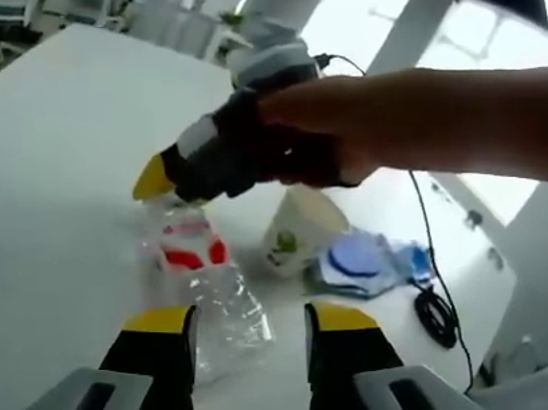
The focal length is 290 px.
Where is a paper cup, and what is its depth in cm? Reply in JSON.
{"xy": [310, 223], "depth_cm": 24.3}
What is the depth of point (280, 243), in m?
0.263
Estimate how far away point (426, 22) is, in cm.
226.2
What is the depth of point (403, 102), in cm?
14.7
